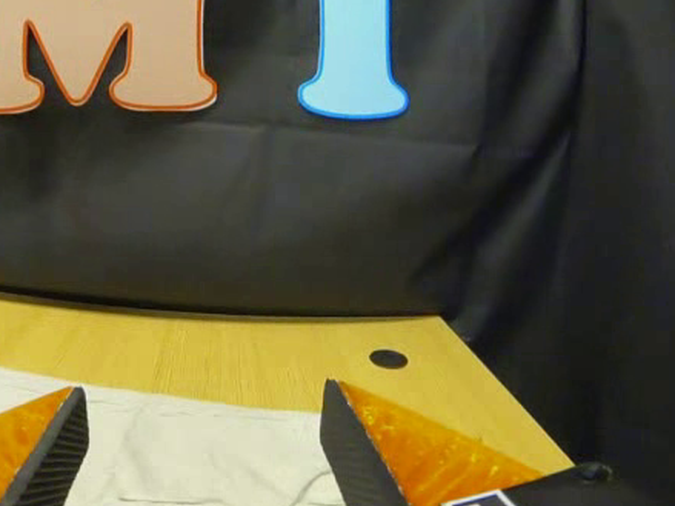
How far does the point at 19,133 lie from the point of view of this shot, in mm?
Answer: Close to 524 millimeters.
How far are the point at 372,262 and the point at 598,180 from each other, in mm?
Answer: They're about 458 millimeters apart.
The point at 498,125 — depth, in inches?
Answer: Depth: 29.8 inches.
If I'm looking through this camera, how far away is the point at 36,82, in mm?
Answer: Its depth is about 506 millimeters.
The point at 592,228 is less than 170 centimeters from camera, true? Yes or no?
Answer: yes
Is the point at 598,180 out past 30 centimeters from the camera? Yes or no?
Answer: yes
